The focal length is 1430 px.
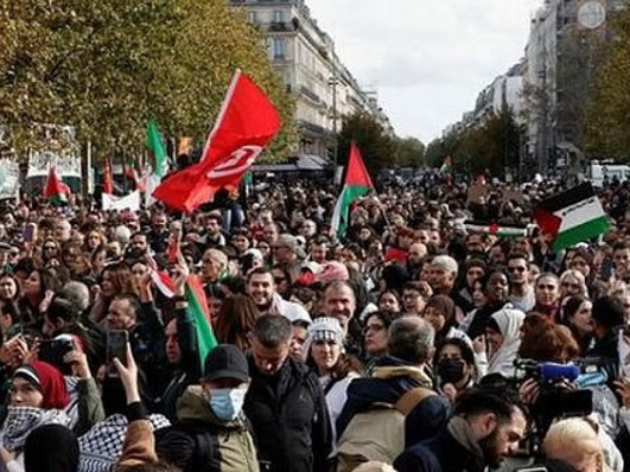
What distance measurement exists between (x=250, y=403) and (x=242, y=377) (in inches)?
24.4

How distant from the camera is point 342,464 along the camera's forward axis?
6246 millimetres

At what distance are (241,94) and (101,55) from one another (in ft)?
82.8

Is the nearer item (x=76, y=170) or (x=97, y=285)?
(x=97, y=285)

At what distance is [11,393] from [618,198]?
117 ft

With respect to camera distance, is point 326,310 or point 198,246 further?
point 198,246

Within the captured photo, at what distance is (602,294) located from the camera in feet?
33.0

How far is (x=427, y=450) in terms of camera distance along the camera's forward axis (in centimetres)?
524

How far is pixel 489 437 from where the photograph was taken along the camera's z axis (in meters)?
5.20

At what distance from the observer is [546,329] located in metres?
7.48

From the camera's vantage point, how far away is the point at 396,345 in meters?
6.58

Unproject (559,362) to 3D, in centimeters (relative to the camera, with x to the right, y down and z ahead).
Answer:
(123, 64, 724)

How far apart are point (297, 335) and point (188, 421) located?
8.04ft

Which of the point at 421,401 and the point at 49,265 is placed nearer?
the point at 421,401

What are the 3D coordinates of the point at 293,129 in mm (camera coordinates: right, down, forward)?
(-1190, -5907, 79489)

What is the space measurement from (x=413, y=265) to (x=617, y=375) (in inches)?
234

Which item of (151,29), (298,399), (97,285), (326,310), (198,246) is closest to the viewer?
(298,399)

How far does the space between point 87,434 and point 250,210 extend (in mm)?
23206

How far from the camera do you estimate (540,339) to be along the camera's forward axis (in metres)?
7.44

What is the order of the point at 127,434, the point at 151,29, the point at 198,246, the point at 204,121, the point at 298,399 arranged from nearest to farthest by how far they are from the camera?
the point at 127,434 < the point at 298,399 < the point at 198,246 < the point at 151,29 < the point at 204,121

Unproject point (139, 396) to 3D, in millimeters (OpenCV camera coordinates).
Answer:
(-798, 731, 6483)

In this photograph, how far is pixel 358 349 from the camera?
9.39m

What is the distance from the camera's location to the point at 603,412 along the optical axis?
21.7 feet
